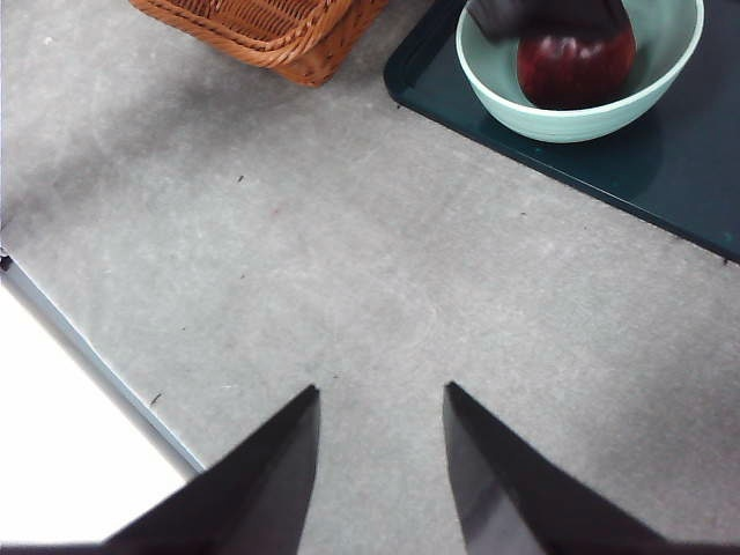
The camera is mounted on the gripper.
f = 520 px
Measured from the fingertips, the bowl located at (x=554, y=115) is 19.6 centimeters away.
The straight-line distance between the gripper tips and the plum located at (x=575, y=64) is 22.6 centimeters.
